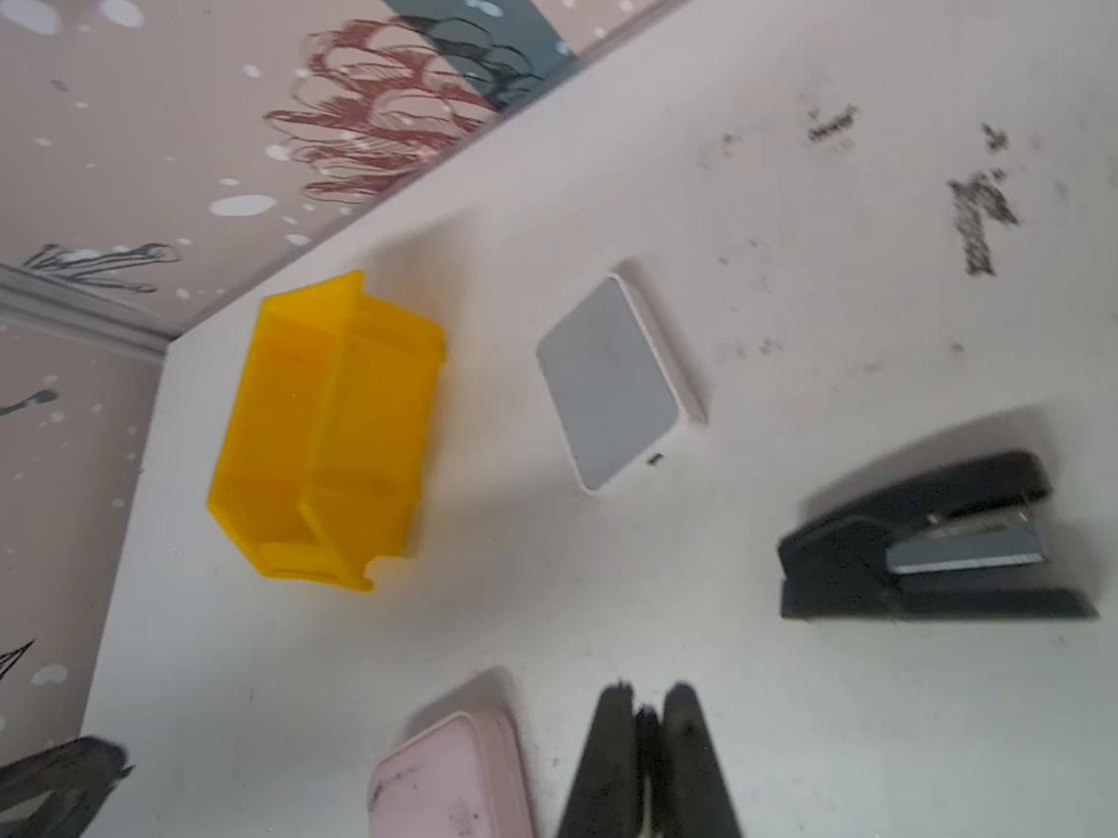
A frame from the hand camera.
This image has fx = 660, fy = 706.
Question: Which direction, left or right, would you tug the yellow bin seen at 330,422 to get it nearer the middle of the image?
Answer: Right.

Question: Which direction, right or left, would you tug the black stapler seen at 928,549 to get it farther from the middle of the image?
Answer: Right.

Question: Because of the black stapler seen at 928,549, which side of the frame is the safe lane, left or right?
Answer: Left.

